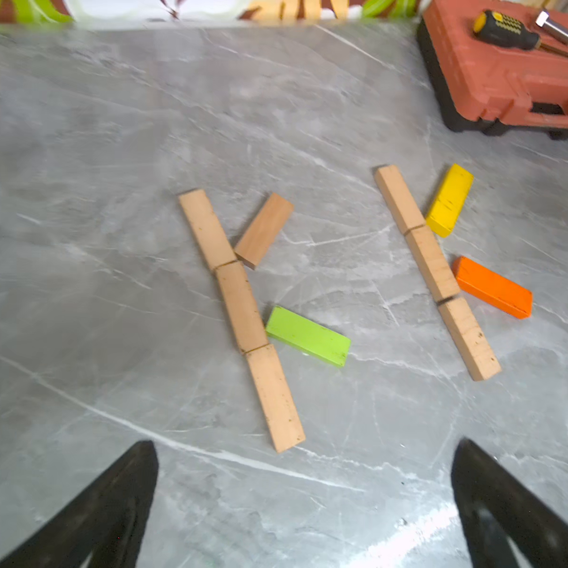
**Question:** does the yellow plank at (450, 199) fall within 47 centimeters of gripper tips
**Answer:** Yes

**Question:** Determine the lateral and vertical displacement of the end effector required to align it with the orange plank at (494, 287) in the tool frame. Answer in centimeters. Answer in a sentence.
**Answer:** Go 20.7 centimeters right and 7.3 centimeters down.

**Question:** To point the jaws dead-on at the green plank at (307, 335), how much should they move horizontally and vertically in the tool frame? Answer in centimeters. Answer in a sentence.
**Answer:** You'd move 0.5 centimeters right and 8.0 centimeters down.

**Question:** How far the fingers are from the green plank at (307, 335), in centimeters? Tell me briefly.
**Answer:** Something like 18.6 centimeters.

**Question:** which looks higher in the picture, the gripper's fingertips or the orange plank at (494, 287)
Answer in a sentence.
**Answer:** In the picture, the orange plank at (494, 287) appears higher than the gripper's fingertips.

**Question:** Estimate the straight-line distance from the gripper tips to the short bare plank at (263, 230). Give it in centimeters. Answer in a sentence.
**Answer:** Distance is 23.4 centimeters.

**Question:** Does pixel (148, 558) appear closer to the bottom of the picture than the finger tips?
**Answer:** Yes.

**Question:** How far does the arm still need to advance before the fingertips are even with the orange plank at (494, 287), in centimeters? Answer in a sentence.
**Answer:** The orange plank at (494, 287) is 24.0 centimeters ahead.

